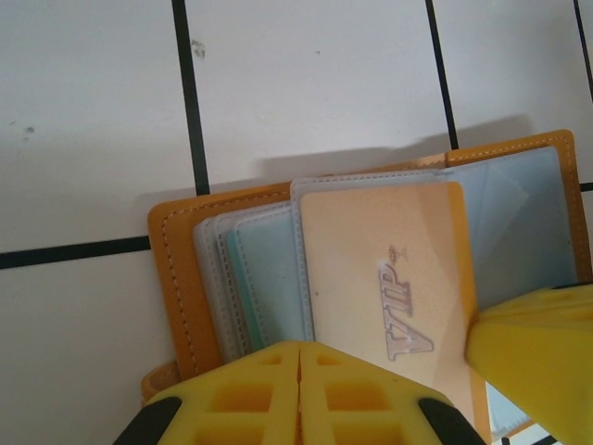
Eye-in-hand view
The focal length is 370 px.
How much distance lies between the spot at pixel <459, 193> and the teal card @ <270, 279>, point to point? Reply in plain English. Measured point to point, the spot at pixel <459, 193> and the teal card @ <270, 279> are 66 mm apart.
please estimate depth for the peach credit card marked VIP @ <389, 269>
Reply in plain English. Seen from the camera, the peach credit card marked VIP @ <389, 269> lies at a depth of 106 mm.
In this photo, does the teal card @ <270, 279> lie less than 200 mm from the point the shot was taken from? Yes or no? yes
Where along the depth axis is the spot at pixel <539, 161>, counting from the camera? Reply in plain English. The spot at pixel <539, 161> lies at roughly 135 mm from the camera.
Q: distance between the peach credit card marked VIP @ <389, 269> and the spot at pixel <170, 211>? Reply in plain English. A straight line from the peach credit card marked VIP @ <389, 269> to the spot at pixel <170, 211> would be 63 mm long.
